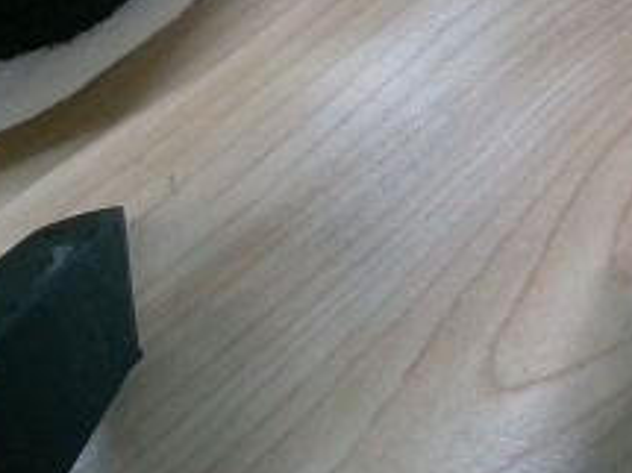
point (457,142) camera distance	4.5 in
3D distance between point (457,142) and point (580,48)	1.4 in
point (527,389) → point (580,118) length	2.1 in
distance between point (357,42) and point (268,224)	1.7 in
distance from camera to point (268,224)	4.3 in
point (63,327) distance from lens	2.9 in
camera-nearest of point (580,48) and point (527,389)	point (527,389)
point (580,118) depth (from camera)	4.6 in
